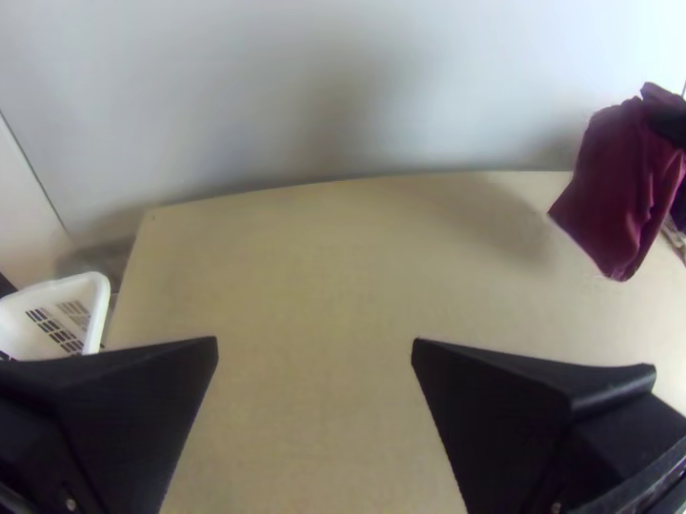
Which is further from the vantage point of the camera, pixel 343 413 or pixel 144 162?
pixel 144 162

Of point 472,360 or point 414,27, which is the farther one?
point 414,27

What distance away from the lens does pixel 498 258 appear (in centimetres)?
43.9

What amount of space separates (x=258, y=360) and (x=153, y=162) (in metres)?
0.479

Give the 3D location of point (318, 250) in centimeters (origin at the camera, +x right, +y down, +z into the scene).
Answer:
(-3.4, -0.9, 45.7)

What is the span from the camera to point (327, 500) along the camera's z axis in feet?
0.833

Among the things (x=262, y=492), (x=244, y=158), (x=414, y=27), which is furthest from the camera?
(x=244, y=158)

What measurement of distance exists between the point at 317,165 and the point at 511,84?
44.8 cm

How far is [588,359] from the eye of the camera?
330 mm

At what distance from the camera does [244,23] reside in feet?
1.340

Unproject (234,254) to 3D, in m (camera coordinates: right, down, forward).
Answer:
(-0.155, -0.004, 0.457)

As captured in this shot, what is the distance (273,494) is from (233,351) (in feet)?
0.567

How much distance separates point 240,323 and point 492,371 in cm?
36.1

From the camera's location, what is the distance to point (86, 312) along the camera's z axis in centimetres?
44.9

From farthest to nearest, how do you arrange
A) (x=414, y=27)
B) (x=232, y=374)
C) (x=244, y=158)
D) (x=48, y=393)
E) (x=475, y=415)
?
(x=244, y=158)
(x=414, y=27)
(x=232, y=374)
(x=475, y=415)
(x=48, y=393)

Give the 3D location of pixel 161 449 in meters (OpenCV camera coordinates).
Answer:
(-0.045, 0.049, 0.063)

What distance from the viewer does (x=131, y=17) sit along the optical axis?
34.3 centimetres

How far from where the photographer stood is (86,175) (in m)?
0.552

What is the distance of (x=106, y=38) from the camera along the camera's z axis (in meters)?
0.355

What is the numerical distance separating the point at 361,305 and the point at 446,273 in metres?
0.124

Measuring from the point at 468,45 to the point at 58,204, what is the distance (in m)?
0.980

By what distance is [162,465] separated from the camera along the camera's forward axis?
0.204ft

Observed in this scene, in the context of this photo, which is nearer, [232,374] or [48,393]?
[48,393]
